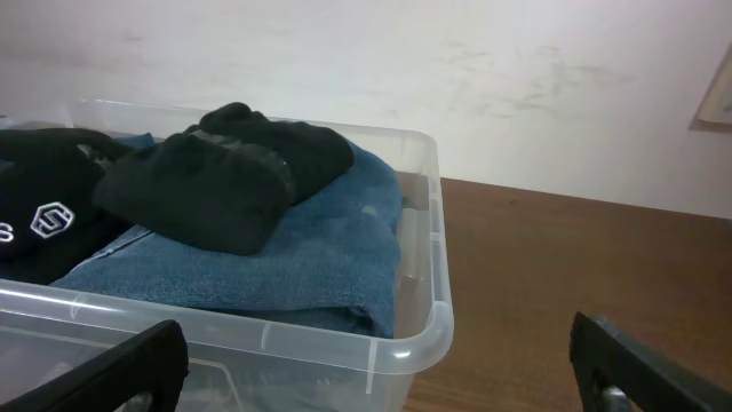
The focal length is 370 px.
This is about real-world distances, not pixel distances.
spatial distance the spot at pixel (508,62) to the spot at pixel (261,143)	41cm.
black clothes (x, y)	(229,177)
jeans (x, y)	(309,252)
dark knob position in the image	Dark knob not found.
the spot at pixel (472,340) distance from viewpoint	32cm.
